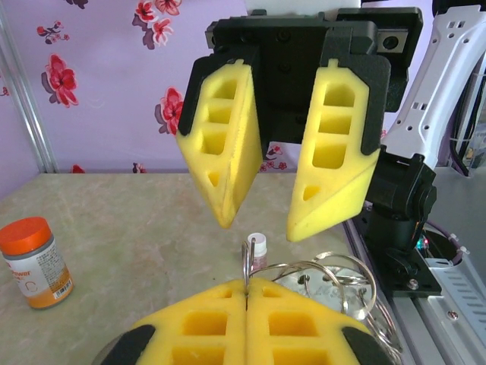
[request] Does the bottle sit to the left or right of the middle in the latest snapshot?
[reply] Left.
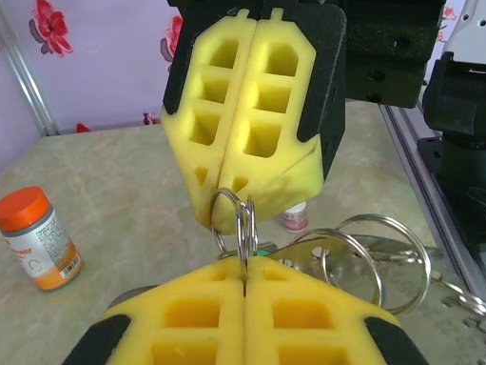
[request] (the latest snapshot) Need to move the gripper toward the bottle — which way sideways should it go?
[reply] Left.
